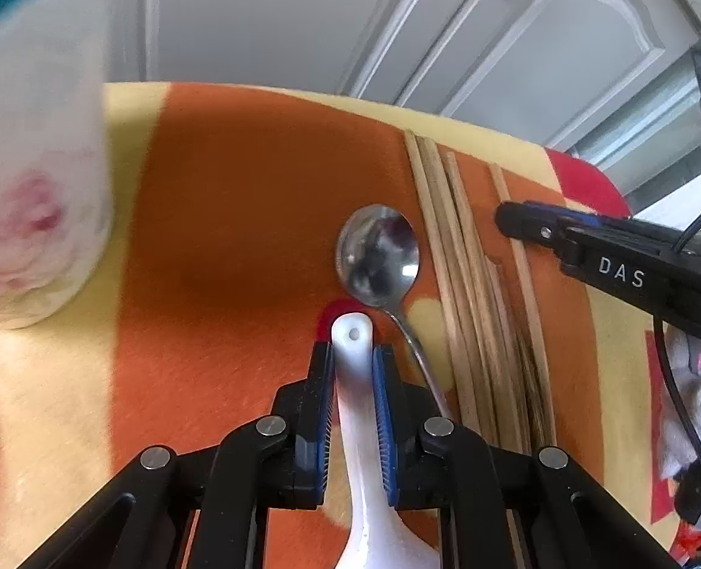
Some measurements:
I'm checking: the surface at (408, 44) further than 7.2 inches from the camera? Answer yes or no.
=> Yes.
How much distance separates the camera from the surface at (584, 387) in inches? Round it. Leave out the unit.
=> 7
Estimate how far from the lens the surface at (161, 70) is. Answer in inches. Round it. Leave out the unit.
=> 15
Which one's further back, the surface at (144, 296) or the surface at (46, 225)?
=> surface at (144, 296)
